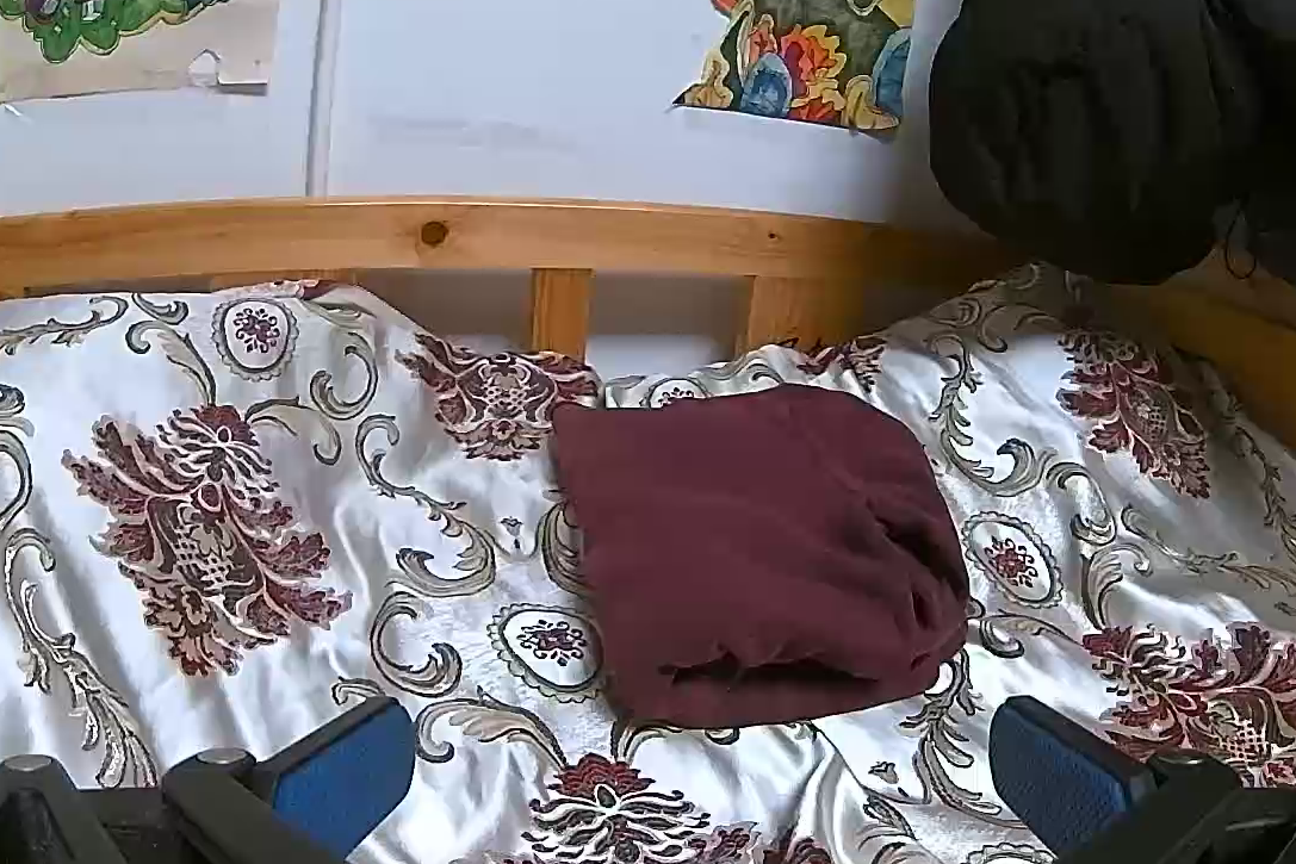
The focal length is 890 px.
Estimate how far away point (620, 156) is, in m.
0.738
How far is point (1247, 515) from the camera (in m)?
0.591
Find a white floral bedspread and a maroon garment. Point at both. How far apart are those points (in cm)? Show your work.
White floral bedspread: at (118, 535), depth ~ 37.3 cm
Maroon garment: at (774, 558), depth ~ 51.5 cm
Gap across the image ~ 33.1 cm
Depth gap = 51.5 - 37.3 = 14.2 cm
Total distance = sqrt(gap across the image**2 + depth gap**2) = sqrt(33.1**2 + 14.2**2) = 36.0 cm
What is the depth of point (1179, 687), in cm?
46.8
